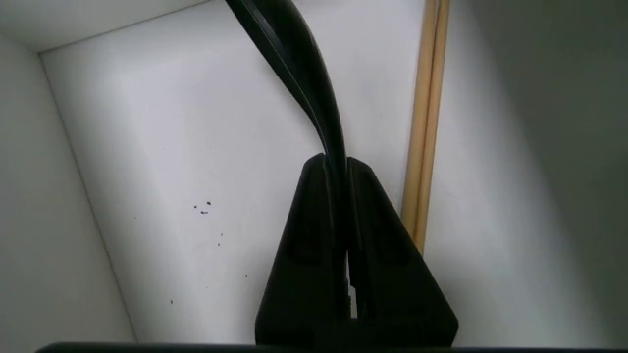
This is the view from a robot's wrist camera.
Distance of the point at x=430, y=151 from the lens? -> Around 199 mm.
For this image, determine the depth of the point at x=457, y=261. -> Around 197 mm.
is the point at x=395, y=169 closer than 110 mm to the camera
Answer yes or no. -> No.
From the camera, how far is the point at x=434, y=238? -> Around 199 mm.
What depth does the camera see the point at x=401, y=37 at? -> Around 207 mm.
